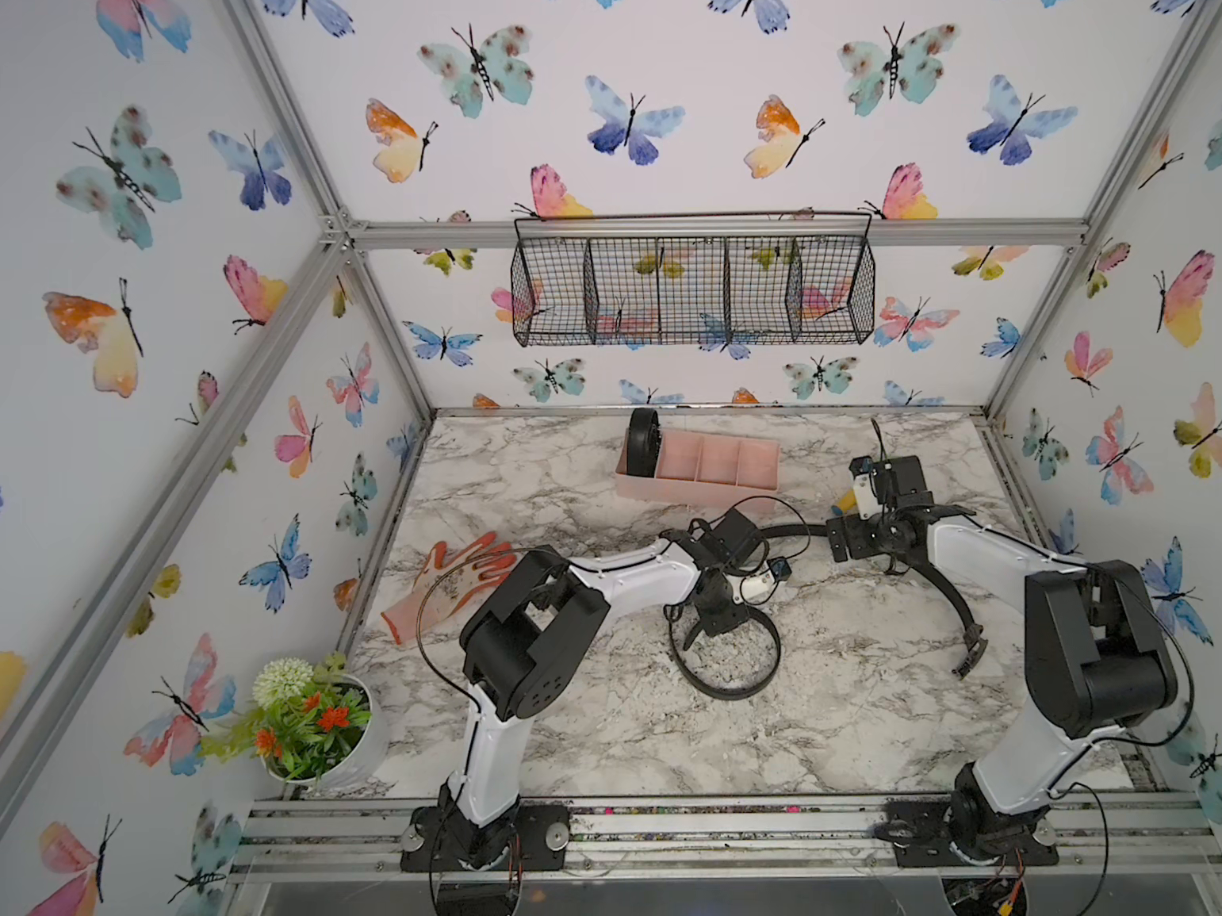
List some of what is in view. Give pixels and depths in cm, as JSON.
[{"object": "aluminium base rail", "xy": [801, 835], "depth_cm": 76.6}]
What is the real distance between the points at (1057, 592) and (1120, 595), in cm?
5.6
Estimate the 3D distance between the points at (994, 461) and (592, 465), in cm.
78.5
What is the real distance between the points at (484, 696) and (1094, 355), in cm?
103.4
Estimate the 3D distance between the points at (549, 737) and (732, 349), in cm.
75.8
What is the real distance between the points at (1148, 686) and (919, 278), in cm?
75.6
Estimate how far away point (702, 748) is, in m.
0.828
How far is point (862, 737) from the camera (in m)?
0.835
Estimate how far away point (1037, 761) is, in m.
0.561
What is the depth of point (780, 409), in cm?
127.4
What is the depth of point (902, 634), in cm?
93.1
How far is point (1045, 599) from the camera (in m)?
0.491
